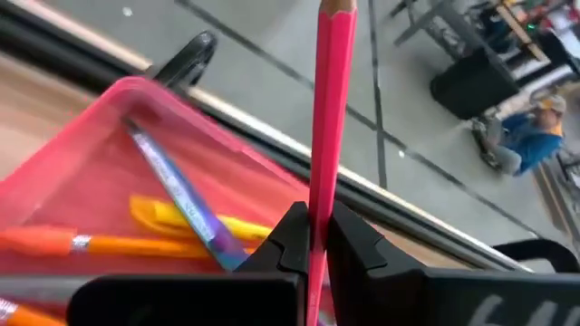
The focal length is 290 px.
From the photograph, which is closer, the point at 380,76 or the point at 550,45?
the point at 380,76

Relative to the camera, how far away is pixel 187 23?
1.427 meters

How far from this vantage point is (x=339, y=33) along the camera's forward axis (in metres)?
0.061

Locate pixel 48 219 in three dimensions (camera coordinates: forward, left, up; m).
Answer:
(0.128, 0.107, -0.024)

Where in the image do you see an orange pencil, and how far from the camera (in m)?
(108, 244), 0.135 m

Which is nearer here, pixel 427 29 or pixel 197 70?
pixel 197 70

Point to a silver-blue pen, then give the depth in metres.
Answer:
[177, 185], 0.164 metres

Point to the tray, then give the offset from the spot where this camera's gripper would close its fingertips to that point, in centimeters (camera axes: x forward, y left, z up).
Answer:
(136, 100), offset (4.3, 9.1, 5.3)

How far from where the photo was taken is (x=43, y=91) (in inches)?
5.72

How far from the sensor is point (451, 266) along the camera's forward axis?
31.1cm

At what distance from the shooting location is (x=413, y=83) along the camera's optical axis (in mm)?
2988

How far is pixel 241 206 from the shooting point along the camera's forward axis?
0.187 metres

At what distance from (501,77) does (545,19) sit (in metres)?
1.011

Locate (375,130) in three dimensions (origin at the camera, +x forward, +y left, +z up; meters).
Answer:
(2.150, -0.614, 0.254)

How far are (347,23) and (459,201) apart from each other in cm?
279.3

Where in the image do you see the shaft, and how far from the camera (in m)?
(319, 204), 0.088 m

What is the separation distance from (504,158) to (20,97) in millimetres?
3854

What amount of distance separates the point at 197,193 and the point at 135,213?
0.111ft

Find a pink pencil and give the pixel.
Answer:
(331, 108)

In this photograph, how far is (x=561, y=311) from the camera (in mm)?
35

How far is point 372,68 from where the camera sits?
2.601m

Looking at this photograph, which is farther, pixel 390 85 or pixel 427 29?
pixel 427 29

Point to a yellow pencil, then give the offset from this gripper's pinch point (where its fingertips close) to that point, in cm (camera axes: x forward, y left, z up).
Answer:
[166,214], offset (4.8, 7.8, -0.7)
